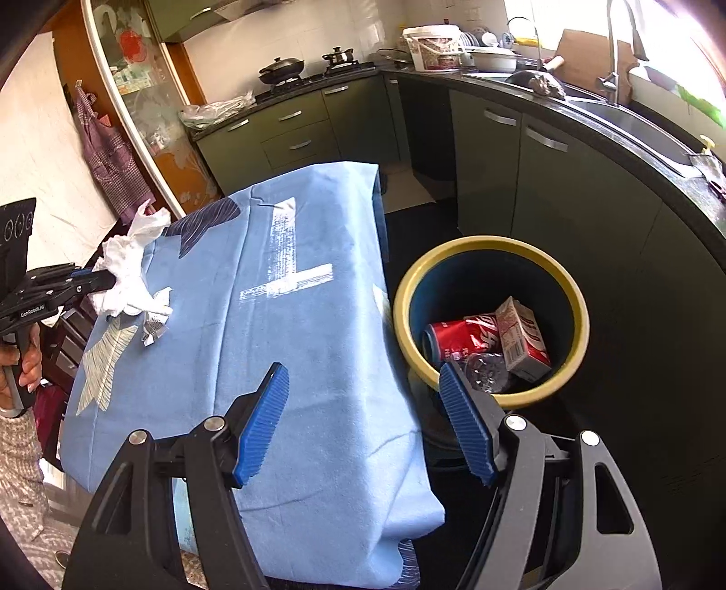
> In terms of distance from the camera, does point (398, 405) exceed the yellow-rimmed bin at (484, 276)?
No.
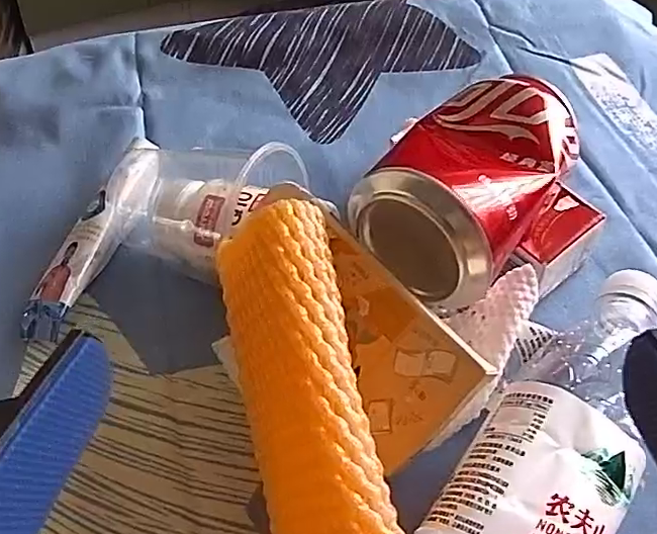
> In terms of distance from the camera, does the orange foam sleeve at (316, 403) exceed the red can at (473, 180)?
No.
